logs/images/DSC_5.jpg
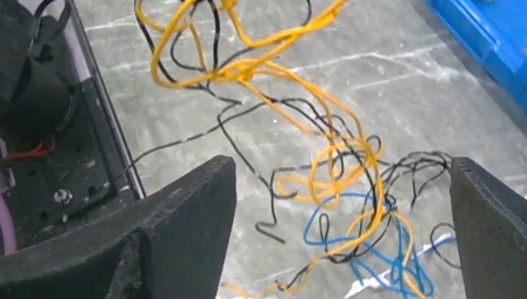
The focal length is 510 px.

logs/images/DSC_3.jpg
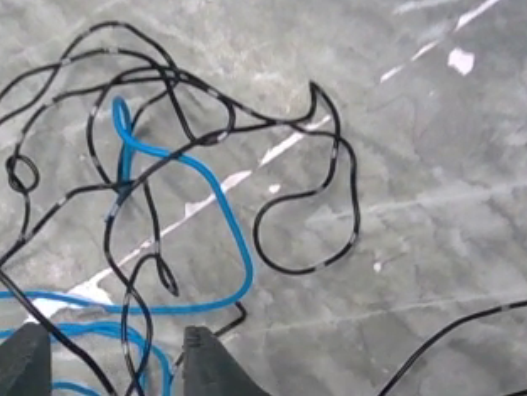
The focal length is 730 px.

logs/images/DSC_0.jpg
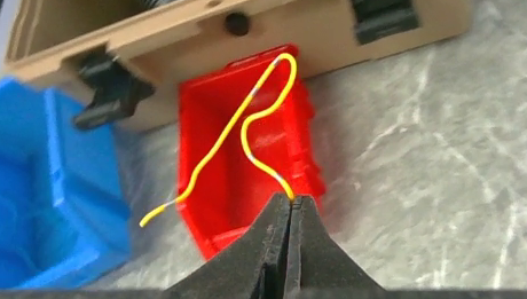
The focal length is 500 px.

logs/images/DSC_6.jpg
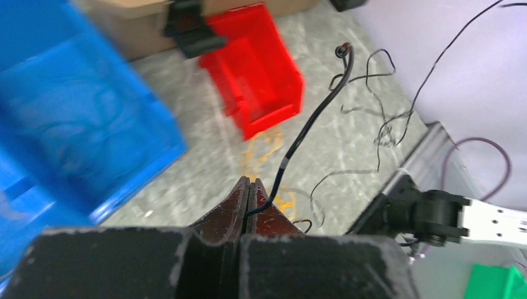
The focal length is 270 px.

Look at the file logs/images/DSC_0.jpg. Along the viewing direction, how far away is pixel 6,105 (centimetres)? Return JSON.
{"result_cm": 60.9}
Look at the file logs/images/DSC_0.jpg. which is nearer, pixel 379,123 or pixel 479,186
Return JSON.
{"result": "pixel 479,186"}
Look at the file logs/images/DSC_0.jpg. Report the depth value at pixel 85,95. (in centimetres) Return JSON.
{"result_cm": 52.5}
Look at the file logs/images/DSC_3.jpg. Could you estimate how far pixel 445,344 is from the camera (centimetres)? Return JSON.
{"result_cm": 21.1}
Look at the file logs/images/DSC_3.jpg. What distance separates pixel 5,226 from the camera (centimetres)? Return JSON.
{"result_cm": 22.1}
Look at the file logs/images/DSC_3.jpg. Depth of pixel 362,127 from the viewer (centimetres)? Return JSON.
{"result_cm": 21.5}
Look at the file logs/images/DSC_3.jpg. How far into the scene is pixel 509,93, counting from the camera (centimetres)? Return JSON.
{"result_cm": 21.3}
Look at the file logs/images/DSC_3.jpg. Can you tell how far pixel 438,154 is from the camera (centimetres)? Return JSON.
{"result_cm": 21.4}
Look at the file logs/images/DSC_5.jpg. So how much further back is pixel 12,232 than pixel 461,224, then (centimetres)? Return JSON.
{"result_cm": 27.5}
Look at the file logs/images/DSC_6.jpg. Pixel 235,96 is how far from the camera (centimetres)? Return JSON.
{"result_cm": 37.9}
